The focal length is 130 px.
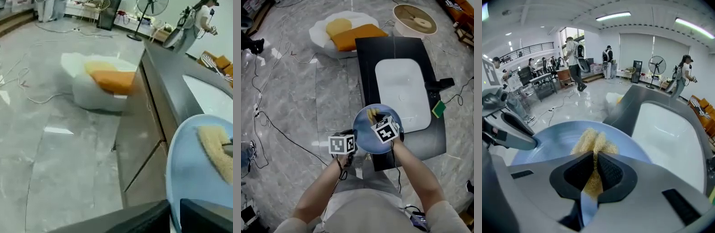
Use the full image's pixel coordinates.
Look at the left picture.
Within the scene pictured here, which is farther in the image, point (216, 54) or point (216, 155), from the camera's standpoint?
point (216, 54)

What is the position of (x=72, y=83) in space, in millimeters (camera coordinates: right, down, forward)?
(-305, -228, 952)

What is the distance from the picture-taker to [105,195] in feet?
2.31

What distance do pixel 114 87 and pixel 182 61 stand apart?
499mm

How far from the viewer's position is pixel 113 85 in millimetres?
869

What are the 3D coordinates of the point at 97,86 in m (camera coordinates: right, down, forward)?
(-0.125, -0.194, 0.901)

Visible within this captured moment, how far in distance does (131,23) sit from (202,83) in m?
3.88

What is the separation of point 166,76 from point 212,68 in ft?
11.22

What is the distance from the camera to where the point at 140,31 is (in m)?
3.49

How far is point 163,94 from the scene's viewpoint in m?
0.26

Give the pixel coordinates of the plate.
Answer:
[191, 170]

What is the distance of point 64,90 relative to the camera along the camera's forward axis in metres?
1.23

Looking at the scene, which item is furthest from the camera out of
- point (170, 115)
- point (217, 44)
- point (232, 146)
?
point (217, 44)

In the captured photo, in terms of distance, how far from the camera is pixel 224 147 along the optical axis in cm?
12.4

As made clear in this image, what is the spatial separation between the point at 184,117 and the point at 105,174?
0.72 metres

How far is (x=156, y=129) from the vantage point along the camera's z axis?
0.29 metres

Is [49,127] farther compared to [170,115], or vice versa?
[49,127]

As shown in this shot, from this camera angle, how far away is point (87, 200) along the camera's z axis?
2.219 feet
